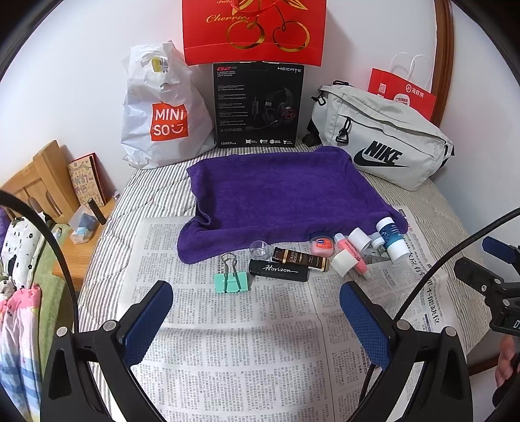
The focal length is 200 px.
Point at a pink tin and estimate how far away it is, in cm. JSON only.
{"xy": [321, 245], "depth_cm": 27.6}
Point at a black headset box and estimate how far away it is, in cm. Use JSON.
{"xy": [258, 105], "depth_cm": 42.0}
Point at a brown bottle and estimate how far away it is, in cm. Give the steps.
Location: (300, 258)
Edges: (272, 253), (328, 265)
Span in the image = √((328 - 272)² + (265 - 253)²) = 57 px
Real span ≈ 8.1 cm
Depth = focal length × real span / span in the image = 200 × 8.1 / 57 = 28.4 cm
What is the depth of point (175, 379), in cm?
16.3
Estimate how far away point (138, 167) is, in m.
0.44
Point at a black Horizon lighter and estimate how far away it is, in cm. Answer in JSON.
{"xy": [279, 270], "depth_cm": 26.0}
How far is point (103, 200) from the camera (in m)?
0.61
